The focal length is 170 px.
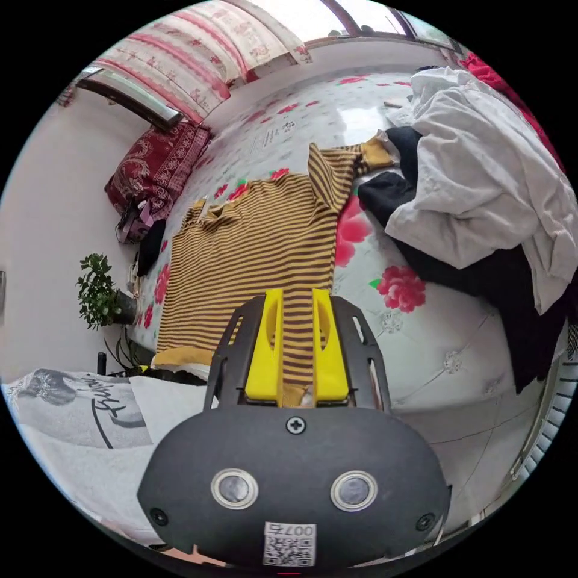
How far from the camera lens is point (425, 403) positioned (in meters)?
0.158

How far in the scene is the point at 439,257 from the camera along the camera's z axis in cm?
16.1

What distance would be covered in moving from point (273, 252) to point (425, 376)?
329 mm

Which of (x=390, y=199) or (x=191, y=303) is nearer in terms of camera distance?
(x=390, y=199)

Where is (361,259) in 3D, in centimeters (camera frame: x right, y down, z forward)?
(11.3, -5.6, 25.2)

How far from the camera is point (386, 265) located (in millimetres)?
231

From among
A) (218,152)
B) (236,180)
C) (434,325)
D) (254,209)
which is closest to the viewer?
(434,325)

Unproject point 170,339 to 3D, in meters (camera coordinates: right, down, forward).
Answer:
(-0.381, 0.144, 0.443)

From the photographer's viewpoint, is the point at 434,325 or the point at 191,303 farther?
the point at 191,303

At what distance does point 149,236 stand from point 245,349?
1.129 m

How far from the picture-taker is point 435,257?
17.1 centimetres

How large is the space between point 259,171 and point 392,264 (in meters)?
0.511

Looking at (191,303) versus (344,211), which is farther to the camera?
(191,303)

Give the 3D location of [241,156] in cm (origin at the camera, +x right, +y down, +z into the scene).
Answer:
(-22.7, -63.0, 59.5)

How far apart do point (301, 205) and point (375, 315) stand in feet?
0.853

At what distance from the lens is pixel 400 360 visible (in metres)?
0.189

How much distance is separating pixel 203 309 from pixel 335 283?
33.1 centimetres

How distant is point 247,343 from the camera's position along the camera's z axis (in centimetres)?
7.8

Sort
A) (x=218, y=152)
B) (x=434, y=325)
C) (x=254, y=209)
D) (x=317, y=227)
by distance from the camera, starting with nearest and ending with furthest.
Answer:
(x=434, y=325) → (x=317, y=227) → (x=254, y=209) → (x=218, y=152)

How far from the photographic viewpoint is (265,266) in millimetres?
329

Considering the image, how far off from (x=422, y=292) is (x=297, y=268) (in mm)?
205

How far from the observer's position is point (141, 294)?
0.788 m

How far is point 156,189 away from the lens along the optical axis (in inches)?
29.94
